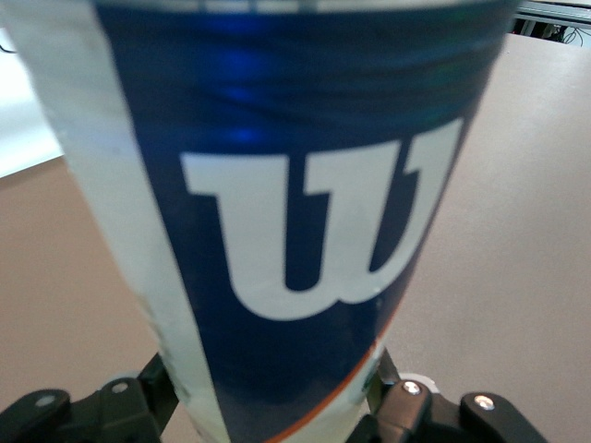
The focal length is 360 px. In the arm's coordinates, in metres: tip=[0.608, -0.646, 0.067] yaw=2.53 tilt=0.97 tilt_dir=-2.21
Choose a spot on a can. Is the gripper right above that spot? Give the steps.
Can: pixel (259, 147)
Spot straight below the gripper: (276, 419)
Error right in the image ≈ 0.000 m
Error up in the image ≈ -0.037 m (measured parallel to the ground, though from here the point appears above the landing spot)
Image right, in the arm's axes = (cos(yaw), sin(yaw)) = (cos(2.53), sin(2.53)) = (-0.819, 0.574)
Image up, in the arm's axes = (-sin(yaw), cos(yaw)) = (-0.574, -0.819)
Move = error right × image right + error up × image up = 0.000 × (-0.819, 0.574) + (-0.037) × (-0.574, -0.819) = (0.021, 0.030) m
New position = tip + move = (0.608, -0.646) + (0.021, 0.030) = (0.629, -0.616) m
Distance to move = √(0.021² + 0.030²) = 0.037 m
Lined up (within 0.02 m)? 0.037 ≥ 0.02, so no
